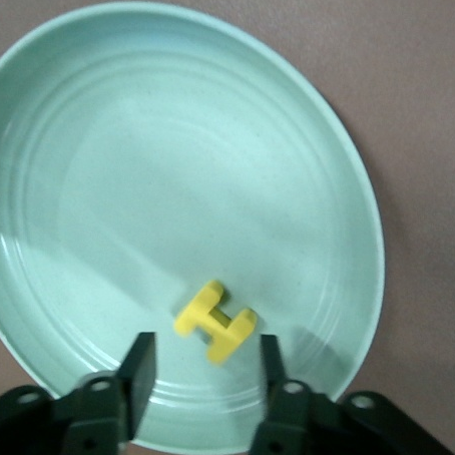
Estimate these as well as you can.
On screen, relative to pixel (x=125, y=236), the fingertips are lower.
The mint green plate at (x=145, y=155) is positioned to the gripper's left.
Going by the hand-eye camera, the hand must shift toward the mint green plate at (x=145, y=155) up.
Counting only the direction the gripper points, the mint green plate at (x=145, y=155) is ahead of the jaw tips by 2.0 cm.
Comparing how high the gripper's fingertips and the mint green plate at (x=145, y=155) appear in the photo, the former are lower.
